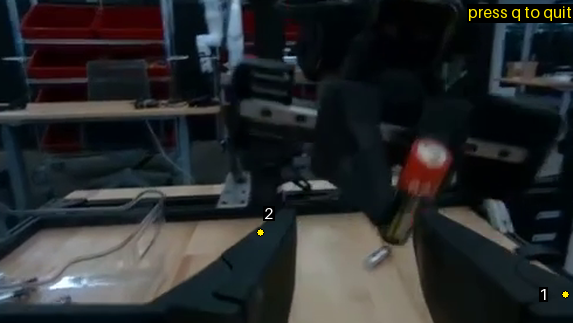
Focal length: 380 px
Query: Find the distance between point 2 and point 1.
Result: 60 millimetres
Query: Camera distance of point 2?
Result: 89 millimetres
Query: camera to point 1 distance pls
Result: 57 millimetres
